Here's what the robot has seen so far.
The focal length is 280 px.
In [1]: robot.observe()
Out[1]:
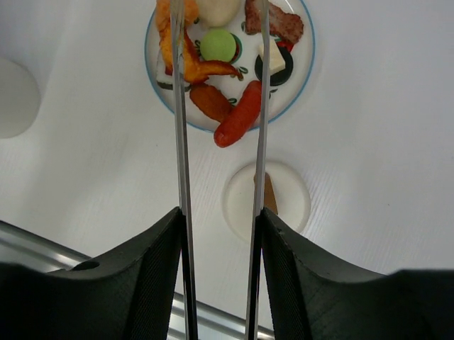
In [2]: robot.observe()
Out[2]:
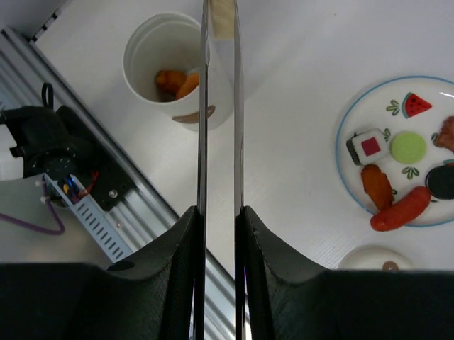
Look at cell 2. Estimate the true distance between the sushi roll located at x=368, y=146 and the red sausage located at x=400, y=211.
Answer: Looks like 9.2 centimeters.
